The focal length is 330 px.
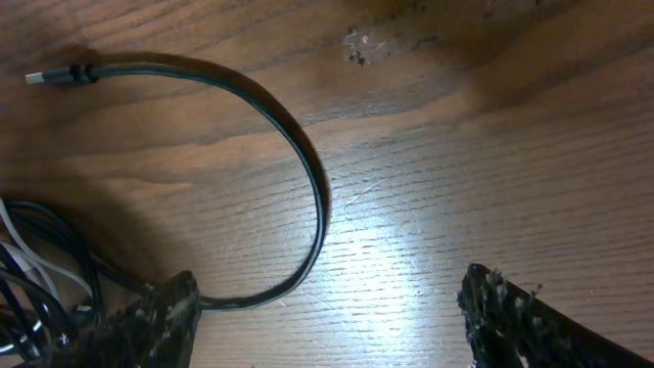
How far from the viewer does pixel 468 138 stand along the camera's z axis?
14.1 centimetres

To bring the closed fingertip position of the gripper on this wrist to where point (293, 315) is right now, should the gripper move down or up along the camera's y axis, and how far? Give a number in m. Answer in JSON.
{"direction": "down", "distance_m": 0.044}

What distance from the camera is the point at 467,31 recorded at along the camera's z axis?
128mm

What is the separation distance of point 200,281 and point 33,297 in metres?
0.109

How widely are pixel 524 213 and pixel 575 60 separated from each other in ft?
0.210

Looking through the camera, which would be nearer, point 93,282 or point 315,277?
point 315,277

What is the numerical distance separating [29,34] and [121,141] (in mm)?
69

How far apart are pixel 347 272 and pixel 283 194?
0.054 metres

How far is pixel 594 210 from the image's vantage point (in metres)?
0.140

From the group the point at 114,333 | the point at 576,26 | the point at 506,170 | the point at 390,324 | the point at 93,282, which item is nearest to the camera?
the point at 114,333

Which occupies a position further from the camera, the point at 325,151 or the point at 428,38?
the point at 325,151

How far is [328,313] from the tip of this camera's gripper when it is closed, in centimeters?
10.4

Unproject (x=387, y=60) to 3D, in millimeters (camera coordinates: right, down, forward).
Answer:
(27, -51, 138)

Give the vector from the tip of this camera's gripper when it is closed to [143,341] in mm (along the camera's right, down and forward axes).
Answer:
(-36, -3, -28)

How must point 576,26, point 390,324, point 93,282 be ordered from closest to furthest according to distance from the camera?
1. point 576,26
2. point 390,324
3. point 93,282

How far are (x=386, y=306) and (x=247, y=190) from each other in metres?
0.098

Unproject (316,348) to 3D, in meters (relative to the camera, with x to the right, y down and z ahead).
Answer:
(-0.005, 0.101, 0.202)

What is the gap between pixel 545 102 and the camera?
0.131 m

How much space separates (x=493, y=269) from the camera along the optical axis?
0.522ft

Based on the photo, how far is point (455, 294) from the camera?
0.169m

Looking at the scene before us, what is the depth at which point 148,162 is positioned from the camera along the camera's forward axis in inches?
7.17

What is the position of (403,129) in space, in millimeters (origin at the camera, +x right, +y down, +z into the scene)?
(35, -23, 146)

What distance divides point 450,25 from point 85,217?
0.756 ft

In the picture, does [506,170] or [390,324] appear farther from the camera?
[390,324]

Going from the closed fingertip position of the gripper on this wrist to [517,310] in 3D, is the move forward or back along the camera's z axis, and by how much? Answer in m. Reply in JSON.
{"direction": "back", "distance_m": 0.027}

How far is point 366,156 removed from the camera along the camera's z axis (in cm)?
15.4

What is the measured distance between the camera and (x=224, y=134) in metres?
0.166
